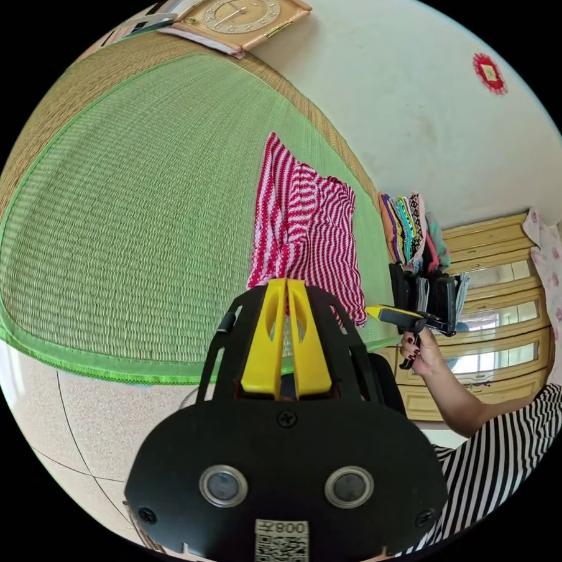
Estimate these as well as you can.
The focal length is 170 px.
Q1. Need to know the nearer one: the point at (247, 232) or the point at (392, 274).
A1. The point at (247, 232)

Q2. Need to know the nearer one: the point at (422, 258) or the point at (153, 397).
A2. The point at (153, 397)

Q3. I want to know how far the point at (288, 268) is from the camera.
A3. About 29 cm

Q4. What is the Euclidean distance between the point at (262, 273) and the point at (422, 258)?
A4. About 158 cm

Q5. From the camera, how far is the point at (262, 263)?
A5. About 26 cm

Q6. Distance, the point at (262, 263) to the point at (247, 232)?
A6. About 6 cm

